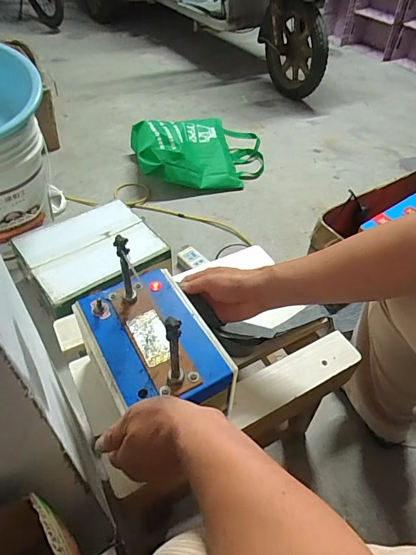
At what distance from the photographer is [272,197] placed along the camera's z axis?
4.174 feet

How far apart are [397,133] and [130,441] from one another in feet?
5.434

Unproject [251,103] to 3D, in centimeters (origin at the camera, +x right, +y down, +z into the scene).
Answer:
(19.4, -76.9, 170.6)

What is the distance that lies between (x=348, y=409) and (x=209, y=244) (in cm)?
56.1

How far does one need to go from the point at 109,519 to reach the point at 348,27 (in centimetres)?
248.4

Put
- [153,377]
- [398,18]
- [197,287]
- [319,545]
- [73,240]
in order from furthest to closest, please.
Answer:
[398,18]
[73,240]
[197,287]
[153,377]
[319,545]

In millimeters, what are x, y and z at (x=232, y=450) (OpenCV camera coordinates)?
(17, 120, 278)

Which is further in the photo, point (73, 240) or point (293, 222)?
point (293, 222)

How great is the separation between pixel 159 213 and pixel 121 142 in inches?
17.76

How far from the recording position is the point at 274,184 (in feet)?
4.292

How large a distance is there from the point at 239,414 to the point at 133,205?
2.783 ft

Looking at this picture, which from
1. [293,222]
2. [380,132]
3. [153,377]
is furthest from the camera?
[380,132]

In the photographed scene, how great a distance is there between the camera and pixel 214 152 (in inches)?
50.17

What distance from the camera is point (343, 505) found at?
0.694m

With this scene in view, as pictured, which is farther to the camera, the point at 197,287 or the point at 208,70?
the point at 208,70

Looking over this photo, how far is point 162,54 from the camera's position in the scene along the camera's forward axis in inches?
79.18

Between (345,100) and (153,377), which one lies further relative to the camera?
(345,100)

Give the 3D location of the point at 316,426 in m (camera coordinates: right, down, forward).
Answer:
(0.211, 0.289, 0.774)

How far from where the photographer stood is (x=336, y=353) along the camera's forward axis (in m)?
0.573

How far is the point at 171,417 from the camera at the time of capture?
0.325 meters

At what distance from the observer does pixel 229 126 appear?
1447mm

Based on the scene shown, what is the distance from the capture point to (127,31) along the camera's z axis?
2208mm

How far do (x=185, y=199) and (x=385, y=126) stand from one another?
3.161ft
